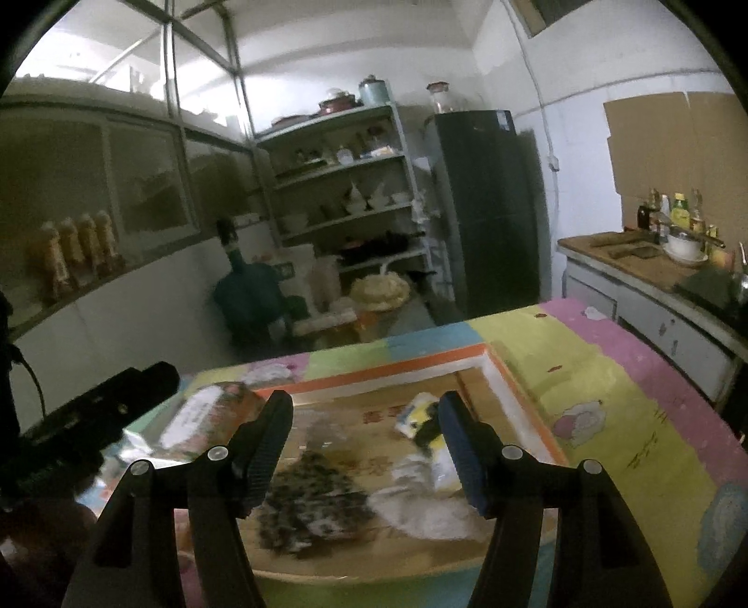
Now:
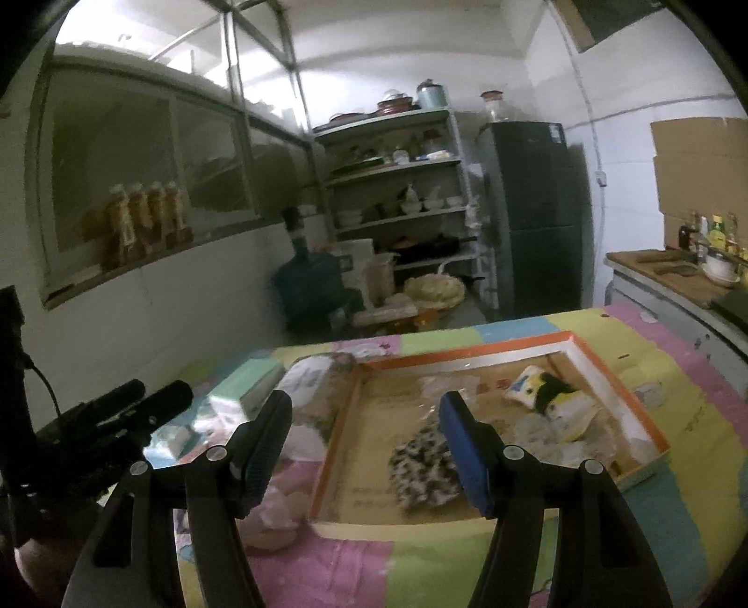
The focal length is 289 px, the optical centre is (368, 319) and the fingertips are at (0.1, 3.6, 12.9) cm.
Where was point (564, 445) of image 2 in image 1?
[433, 502]
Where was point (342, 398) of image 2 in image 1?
[226, 432]
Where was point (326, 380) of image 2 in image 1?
[209, 414]
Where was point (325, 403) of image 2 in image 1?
[205, 439]
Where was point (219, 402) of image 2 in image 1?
[131, 436]
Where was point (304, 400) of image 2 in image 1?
[186, 436]
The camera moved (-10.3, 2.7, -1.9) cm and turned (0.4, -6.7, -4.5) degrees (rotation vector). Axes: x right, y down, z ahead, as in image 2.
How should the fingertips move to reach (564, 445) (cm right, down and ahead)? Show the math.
In image 1: (433, 502)
Lens distortion: too large to triangulate
Depth ≈ 17.3 cm
Right of the camera ≈ 15.5 cm
Down from the camera ≈ 9.9 cm
From the fingertips = (right, down, depth) - fingertips = (15.5, 9.9, 17.3) - (0.1, 3.6, 12.9) = (15.4, 6.3, 4.4) cm
Between the fingers? no
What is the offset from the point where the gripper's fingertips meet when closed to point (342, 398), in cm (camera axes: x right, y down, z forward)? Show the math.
In image 1: (226, 432)
Lens distortion: too large to triangulate
Depth ≈ 30.4 cm
Right of the camera ≈ -2.7 cm
Down from the camera ≈ 8.6 cm
From the fingertips = (right, down, depth) - fingertips = (-2.7, 8.6, 30.4) - (0.1, 3.6, 12.9) = (-2.8, 5.0, 17.5) cm
Between the fingers? no
